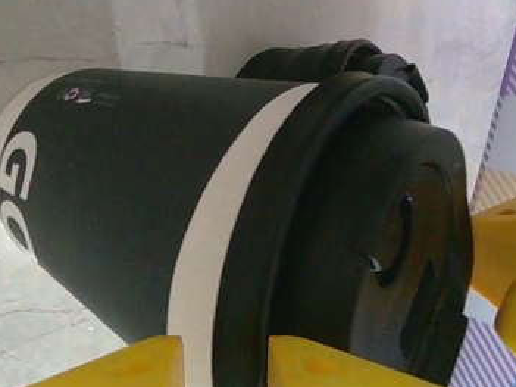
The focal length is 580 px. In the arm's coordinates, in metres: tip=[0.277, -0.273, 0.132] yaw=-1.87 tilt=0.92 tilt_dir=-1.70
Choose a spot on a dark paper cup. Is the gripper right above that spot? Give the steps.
Dark paper cup: pixel (127, 192)
Spot straight below the gripper: (214, 361)
Error right in the image ≈ 0.016 m (measured parallel to the ground, though from here the point appears left of the landing spot)
Error up in the image ≈ 0.015 m
Image right, in the arm's axes = (cos(yaw), sin(yaw)) = (cos(-1.87), sin(-1.87)) = (-0.295, -0.956)
Image up, in the arm's axes = (-sin(yaw), cos(yaw)) = (0.956, -0.295)
Move = error right × image right + error up × image up = 0.016 × (-0.295, -0.956) + 0.015 × (0.956, -0.295) = (0.010, -0.020) m
Target = tip + move = (0.277, -0.273) + (0.010, -0.020) = (0.287, -0.293) m
Length of the move = √(0.010² + (-0.020)²) = 0.022 m
Lined up (within 0.02 m)? 0.022 ≥ 0.02, so no
